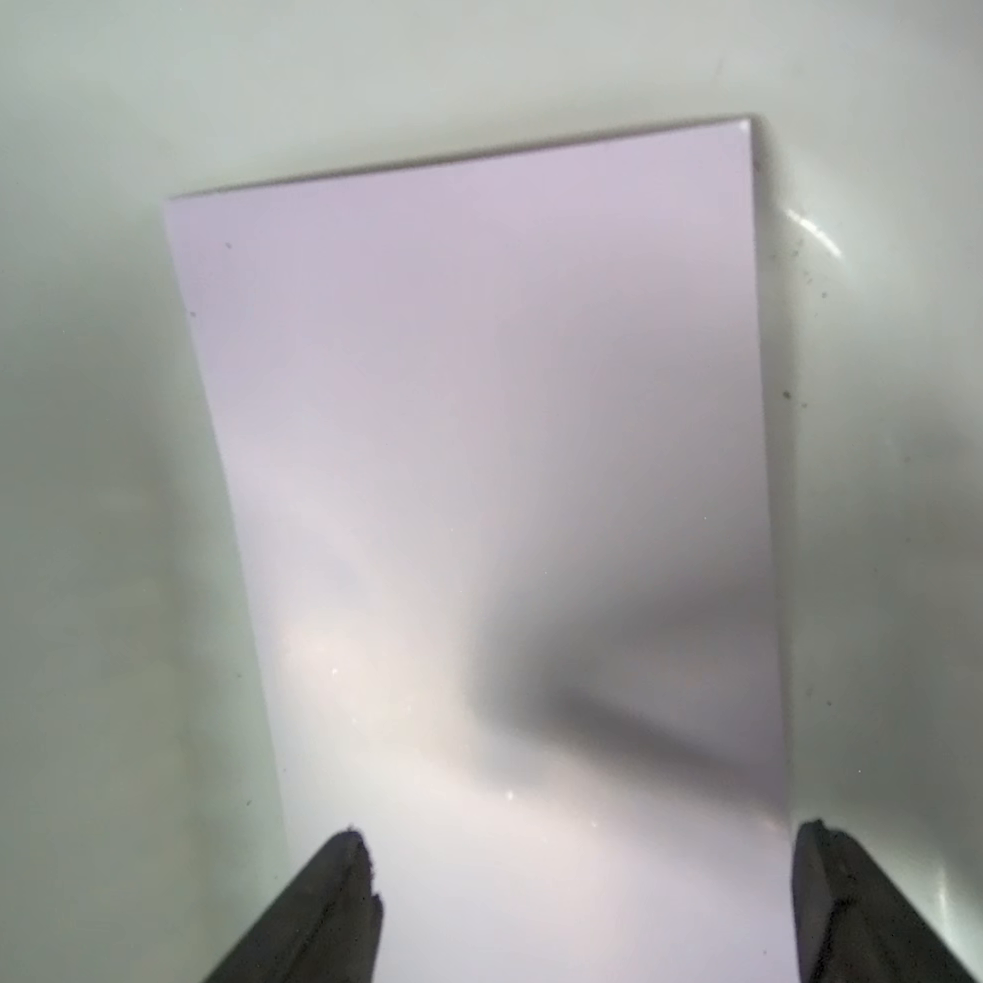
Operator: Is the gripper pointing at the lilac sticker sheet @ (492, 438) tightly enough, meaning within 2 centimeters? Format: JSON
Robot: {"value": false}
